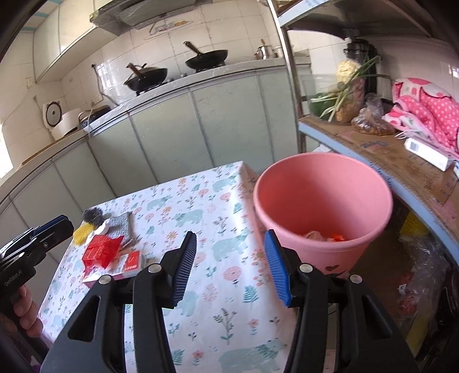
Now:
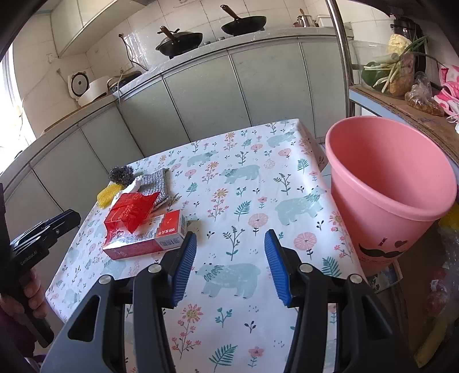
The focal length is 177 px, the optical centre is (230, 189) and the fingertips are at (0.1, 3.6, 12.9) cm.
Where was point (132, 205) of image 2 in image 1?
[103, 246]
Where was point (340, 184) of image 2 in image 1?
[265, 225]
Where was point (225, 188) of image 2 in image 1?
[175, 230]
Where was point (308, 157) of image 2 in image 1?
[243, 200]
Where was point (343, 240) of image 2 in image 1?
[261, 272]
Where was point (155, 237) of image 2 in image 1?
[122, 272]
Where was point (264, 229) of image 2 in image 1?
[202, 265]
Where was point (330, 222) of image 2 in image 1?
[251, 258]
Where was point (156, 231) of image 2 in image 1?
[123, 267]
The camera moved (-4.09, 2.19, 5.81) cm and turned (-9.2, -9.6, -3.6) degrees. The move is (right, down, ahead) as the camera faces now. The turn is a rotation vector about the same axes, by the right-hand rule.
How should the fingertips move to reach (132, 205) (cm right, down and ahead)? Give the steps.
Match in image 1: (103, 246)
Lens distortion: too large to triangulate
Depth by eye ≈ 21.5 cm
Right of the camera ≈ -13.3 cm
Down from the camera ≈ 2.1 cm
Offset = (right, down, depth) - fingertips = (-13.3, 2.1, 21.5) - (0.1, 3.6, 12.9) = (-13.4, -1.5, 8.6) cm
Between the fingers? no
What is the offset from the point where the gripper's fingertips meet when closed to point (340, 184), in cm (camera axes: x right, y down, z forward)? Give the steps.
Match in image 1: (265, 225)
Lens distortion: too large to triangulate
Depth by eye ≈ 17.9 cm
Right of the camera ≈ 12.9 cm
Down from the camera ≈ -0.6 cm
Offset = (right, down, depth) - fingertips = (12.9, -0.6, 17.9) - (0.1, 3.6, 12.9) = (12.8, -4.2, 5.0) cm
Between the fingers? no
